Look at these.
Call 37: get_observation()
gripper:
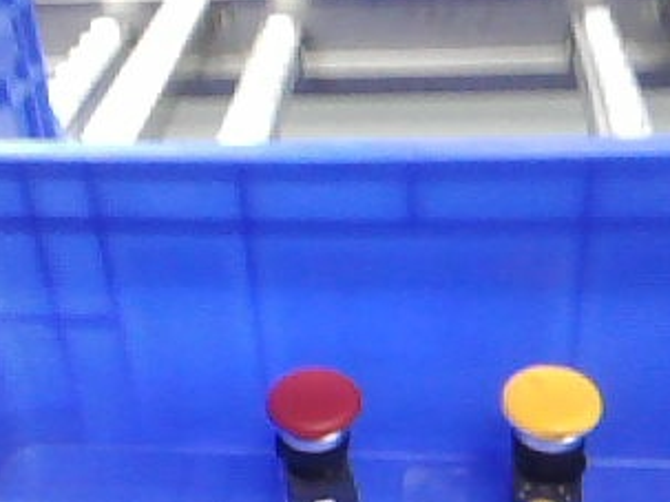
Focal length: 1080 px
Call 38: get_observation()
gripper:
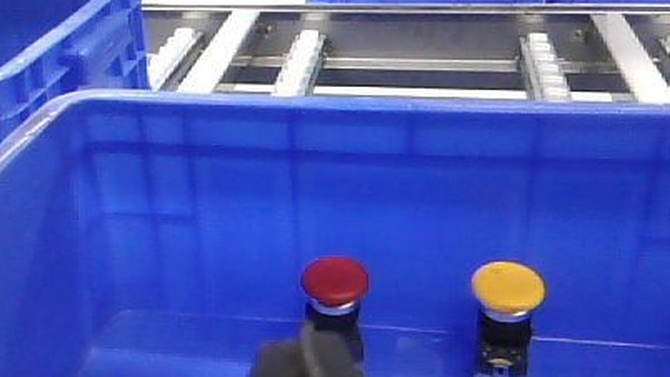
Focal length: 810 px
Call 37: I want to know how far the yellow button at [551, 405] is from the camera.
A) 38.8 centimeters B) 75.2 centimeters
A
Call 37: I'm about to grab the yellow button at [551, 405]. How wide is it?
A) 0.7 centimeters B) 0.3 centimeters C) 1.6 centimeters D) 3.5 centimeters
D
